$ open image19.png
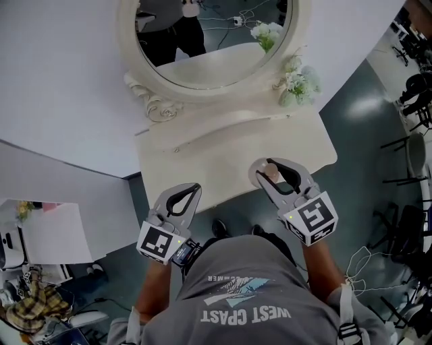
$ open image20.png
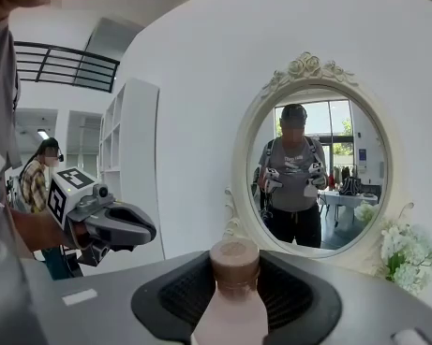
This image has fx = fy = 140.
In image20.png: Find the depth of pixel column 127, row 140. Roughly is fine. about 89cm
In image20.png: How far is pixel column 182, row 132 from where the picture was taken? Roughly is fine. about 81cm
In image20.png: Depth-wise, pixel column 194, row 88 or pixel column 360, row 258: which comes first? pixel column 360, row 258
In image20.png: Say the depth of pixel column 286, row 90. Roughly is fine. about 40cm
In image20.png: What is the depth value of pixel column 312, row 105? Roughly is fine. about 37cm
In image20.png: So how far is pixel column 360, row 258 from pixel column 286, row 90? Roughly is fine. about 58cm
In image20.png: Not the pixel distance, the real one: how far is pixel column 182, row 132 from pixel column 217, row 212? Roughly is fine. about 49cm
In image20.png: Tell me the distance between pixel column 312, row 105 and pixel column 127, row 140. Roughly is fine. about 103cm
